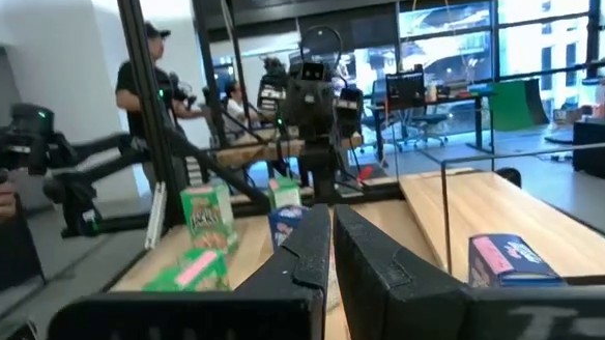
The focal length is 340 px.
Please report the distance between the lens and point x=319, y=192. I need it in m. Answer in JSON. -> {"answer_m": 0.8}
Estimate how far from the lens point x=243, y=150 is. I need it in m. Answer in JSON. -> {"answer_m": 1.8}
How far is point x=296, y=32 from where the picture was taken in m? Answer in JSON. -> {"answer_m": 4.4}
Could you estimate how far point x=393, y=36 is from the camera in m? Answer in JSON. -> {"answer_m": 4.3}
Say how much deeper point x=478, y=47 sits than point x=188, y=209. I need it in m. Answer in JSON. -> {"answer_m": 3.6}
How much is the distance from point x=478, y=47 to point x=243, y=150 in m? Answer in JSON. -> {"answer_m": 3.8}
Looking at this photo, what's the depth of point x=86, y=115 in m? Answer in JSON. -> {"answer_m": 3.5}
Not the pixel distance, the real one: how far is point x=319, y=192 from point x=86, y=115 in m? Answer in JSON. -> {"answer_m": 3.6}
